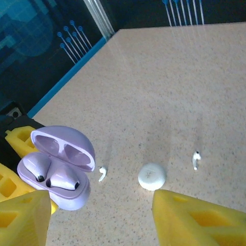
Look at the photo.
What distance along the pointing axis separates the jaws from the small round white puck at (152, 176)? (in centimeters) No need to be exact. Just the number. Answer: 21
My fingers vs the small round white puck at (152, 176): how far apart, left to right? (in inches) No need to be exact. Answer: right: 4
